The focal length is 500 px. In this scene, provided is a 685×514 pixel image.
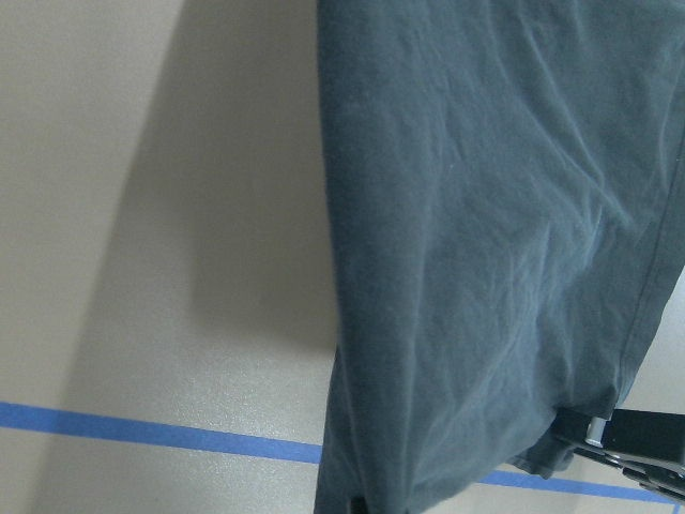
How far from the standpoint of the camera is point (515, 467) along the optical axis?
0.342m

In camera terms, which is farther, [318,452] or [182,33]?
[318,452]

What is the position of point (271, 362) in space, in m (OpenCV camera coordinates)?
(-0.035, 0.049, 0.240)

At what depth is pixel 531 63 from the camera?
272 millimetres

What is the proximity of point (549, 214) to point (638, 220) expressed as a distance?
0.100 meters

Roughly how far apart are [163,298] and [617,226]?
28.7 cm

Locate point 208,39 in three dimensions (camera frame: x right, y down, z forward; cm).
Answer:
(-5.5, -9.0, 20.3)

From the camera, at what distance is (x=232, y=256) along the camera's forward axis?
0.724 feet

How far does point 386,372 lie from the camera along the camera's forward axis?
0.173 metres

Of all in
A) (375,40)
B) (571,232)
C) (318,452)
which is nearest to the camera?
(375,40)

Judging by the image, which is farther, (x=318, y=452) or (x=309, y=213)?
(x=318, y=452)

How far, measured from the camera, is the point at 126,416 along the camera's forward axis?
0.703ft

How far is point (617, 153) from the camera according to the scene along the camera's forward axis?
32.3 cm

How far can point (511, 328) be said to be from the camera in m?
0.269

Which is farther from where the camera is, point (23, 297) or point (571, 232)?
point (571, 232)

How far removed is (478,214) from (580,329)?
0.132m

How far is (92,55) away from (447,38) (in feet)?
0.513

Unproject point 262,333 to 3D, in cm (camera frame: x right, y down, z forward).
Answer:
(-3.8, 3.5, 23.4)

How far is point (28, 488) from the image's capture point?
0.660 ft

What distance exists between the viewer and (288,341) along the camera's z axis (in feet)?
0.792

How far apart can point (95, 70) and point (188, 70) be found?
3.4 cm

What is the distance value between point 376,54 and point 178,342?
0.491 feet

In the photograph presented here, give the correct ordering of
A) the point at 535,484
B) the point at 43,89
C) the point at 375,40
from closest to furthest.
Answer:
1. the point at 43,89
2. the point at 375,40
3. the point at 535,484
